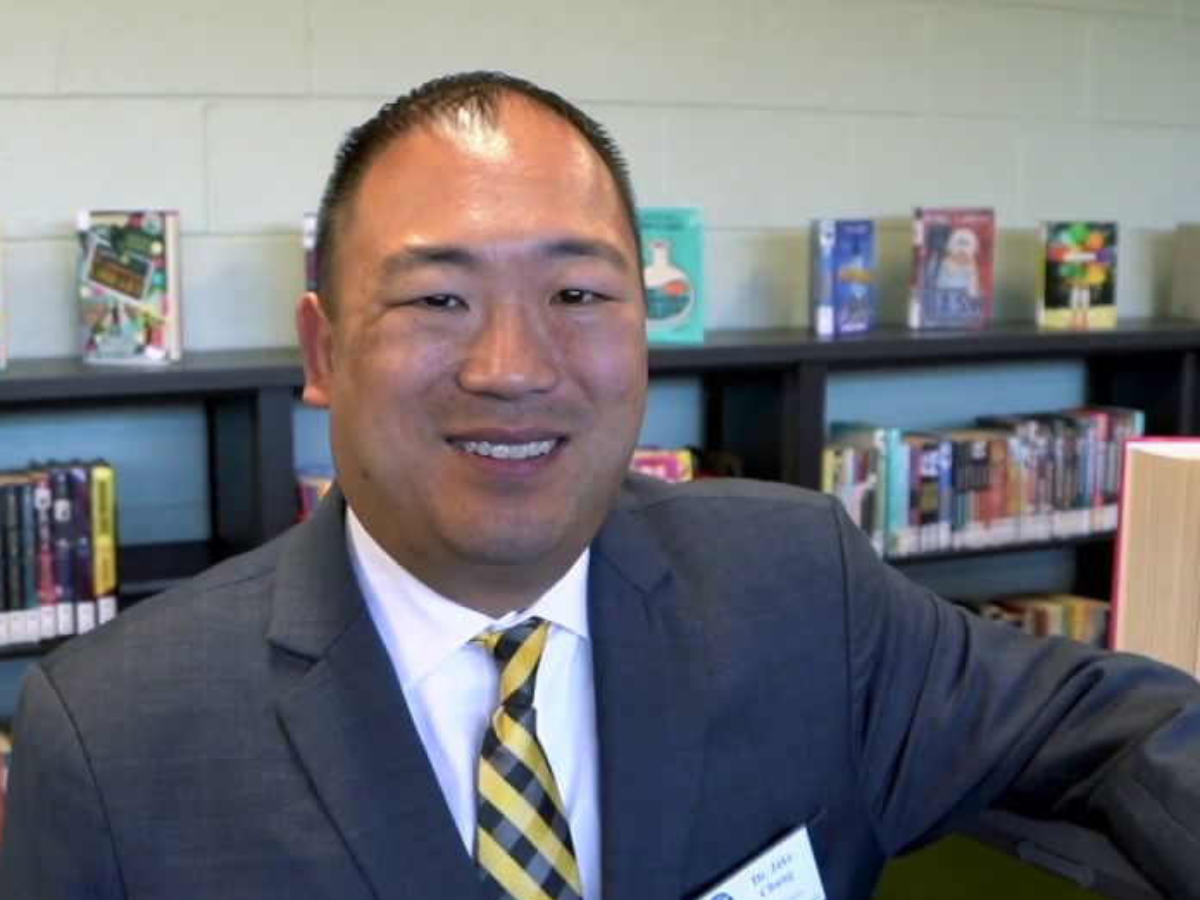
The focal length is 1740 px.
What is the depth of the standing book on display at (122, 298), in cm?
291.6
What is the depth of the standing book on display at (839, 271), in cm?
346.5
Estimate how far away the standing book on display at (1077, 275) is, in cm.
373.6
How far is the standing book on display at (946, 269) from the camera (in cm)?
361.5
